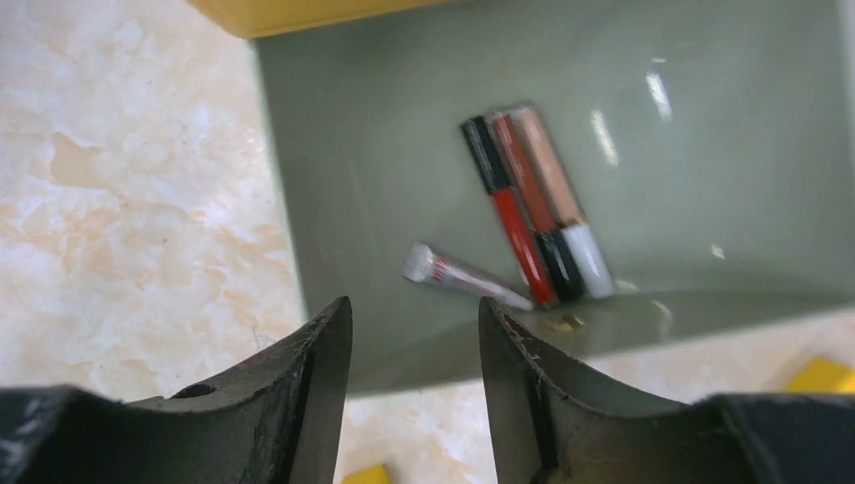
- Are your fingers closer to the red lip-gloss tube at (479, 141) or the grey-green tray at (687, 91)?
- The red lip-gloss tube is nearest.
